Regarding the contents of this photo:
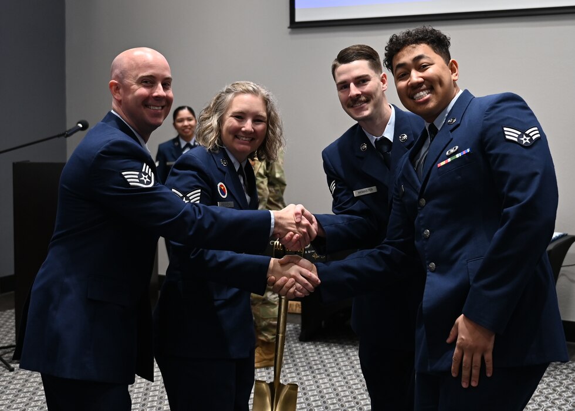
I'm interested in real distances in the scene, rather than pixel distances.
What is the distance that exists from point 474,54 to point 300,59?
143 centimetres

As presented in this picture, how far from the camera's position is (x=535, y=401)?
333 centimetres

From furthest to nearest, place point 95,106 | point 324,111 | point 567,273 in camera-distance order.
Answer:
point 95,106 → point 324,111 → point 567,273

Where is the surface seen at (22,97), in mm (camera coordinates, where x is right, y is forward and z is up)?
(-2504, 6020, 1016)

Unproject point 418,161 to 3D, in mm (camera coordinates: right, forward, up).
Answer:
(354, 1725, 120)

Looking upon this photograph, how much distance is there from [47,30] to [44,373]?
5.30 m

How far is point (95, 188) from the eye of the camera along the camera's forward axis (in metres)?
1.67

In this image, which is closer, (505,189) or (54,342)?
(505,189)

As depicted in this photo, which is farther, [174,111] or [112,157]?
[174,111]

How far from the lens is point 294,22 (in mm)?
5305

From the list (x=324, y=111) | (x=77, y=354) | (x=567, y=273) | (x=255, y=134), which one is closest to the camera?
(x=77, y=354)

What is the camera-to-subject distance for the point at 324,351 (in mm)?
4191

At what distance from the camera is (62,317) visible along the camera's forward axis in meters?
1.65

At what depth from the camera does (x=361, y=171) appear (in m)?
2.21

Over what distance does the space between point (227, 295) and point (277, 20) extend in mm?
3990

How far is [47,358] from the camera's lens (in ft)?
5.41

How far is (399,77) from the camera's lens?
170cm

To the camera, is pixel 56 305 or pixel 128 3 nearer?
pixel 56 305

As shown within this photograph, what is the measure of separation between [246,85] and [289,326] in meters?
3.00

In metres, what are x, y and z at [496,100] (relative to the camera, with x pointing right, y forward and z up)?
(0.49, 1.49, 0.25)

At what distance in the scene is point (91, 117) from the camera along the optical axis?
639cm

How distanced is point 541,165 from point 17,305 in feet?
12.0

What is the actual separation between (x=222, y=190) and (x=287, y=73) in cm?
363
